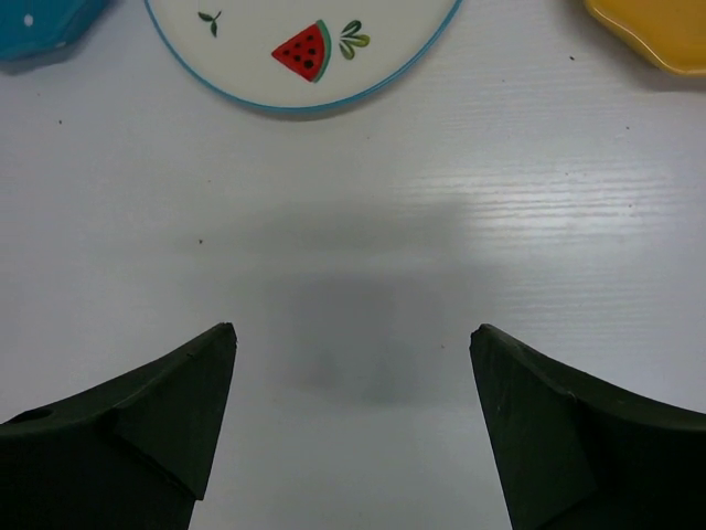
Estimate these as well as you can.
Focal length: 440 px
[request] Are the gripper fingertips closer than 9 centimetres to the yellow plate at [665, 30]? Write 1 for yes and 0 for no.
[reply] 0
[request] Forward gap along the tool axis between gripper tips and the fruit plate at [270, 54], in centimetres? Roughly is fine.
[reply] 19 centimetres
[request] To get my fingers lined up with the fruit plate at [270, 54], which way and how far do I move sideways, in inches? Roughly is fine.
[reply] 2 inches to the left
